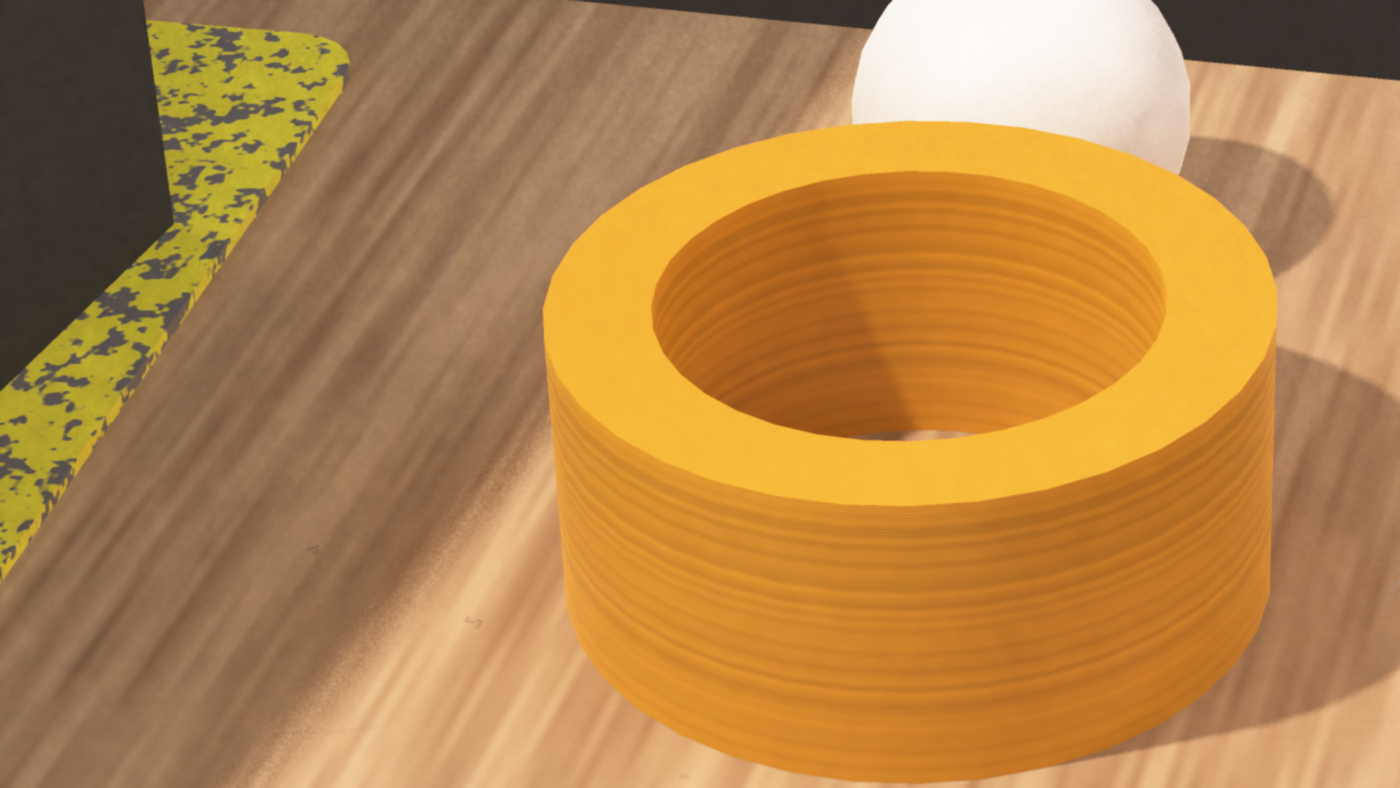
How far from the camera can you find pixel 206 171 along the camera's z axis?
0.758 m

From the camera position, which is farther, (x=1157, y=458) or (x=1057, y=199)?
(x=1057, y=199)

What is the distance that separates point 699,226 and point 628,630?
0.221 feet

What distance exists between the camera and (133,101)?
0.722 metres

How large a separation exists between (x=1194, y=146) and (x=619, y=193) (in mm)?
103

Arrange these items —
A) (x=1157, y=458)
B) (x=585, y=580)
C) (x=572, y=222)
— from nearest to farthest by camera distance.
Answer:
(x=1157, y=458)
(x=585, y=580)
(x=572, y=222)

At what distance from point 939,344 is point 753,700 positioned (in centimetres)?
9.1

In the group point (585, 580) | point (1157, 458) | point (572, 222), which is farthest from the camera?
point (572, 222)

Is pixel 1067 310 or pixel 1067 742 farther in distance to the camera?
pixel 1067 310

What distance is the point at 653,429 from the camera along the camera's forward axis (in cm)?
59.6

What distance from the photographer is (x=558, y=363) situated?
612mm

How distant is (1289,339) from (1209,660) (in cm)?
9.8

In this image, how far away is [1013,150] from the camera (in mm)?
657

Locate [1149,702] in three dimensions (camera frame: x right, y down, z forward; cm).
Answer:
(6.5, 4.4, 60.7)

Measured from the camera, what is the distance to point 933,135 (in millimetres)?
662

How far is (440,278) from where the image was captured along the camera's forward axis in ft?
2.385

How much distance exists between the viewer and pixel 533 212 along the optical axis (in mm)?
744

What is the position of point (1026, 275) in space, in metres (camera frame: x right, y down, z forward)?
(0.051, -0.018, 0.657)

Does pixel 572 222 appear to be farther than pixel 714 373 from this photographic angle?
Yes

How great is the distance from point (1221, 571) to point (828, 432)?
0.090 m

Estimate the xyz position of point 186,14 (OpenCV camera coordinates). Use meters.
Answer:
(-0.099, -0.073, 0.816)

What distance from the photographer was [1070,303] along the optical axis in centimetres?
65.4

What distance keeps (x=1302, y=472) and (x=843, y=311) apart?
0.251ft
